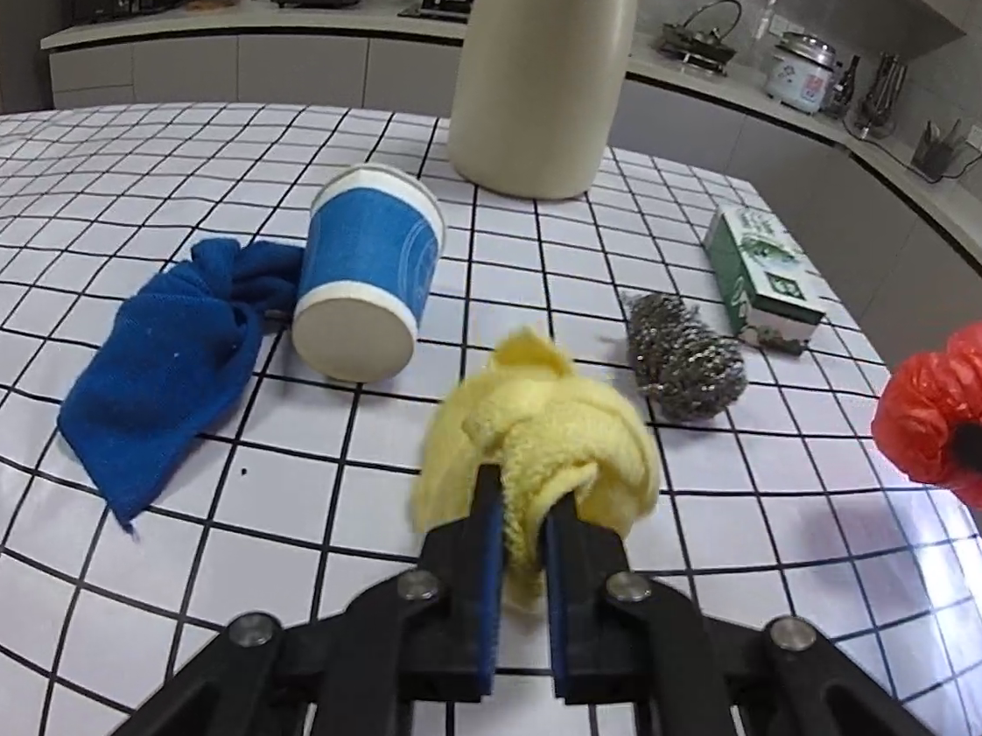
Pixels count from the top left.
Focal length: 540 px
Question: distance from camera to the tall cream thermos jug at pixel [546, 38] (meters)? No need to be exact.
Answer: approx. 0.32 meters

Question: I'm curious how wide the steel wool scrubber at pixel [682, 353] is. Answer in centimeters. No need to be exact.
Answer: approx. 5 centimeters

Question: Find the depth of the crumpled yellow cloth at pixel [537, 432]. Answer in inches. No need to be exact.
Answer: approx. 5 inches

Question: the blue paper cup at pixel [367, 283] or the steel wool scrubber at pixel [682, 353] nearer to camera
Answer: the blue paper cup

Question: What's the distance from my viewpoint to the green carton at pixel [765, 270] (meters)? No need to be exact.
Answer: approx. 0.31 meters

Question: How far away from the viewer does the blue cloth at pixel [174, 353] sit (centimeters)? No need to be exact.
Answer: approx. 18 centimeters

